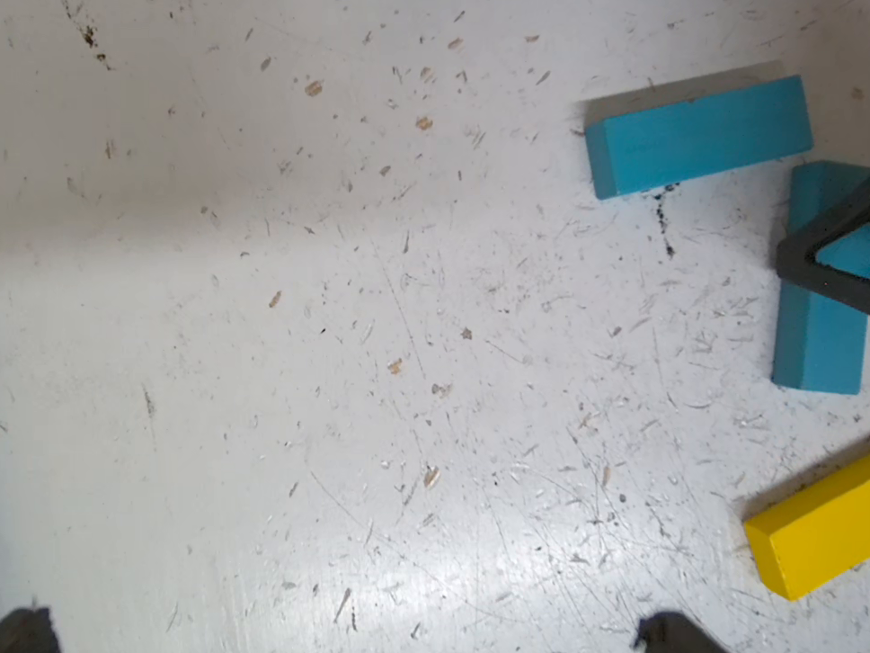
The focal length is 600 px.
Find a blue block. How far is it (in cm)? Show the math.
Position in the image: (688, 139)
Edges: (591, 162), (806, 113)
Span in the image = sqrt((806 - 591)**2 + (162 - 113)**2) = 221 px
Real span ~ 9.2 cm
Depth = focal length * real span / span in the image = 600 * 9.2 / 221 = 25.0 cm
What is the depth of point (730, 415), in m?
0.264
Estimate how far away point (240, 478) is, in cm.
23.5
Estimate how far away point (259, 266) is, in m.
0.234
